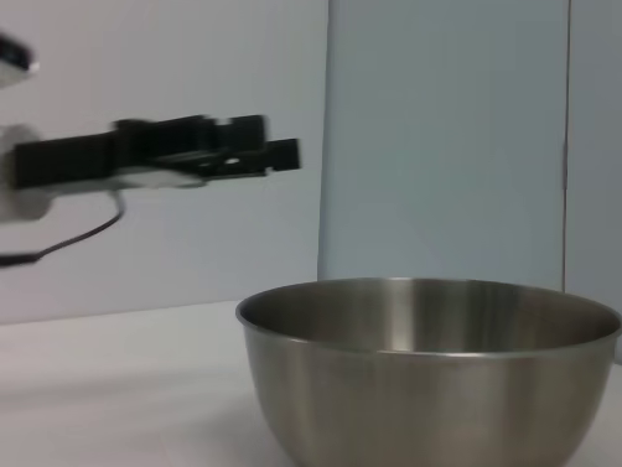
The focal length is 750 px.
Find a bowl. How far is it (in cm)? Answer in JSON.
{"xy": [381, 373], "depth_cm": 33.8}
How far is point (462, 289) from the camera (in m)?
0.553
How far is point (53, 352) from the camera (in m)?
0.681
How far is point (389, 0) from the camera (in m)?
0.942
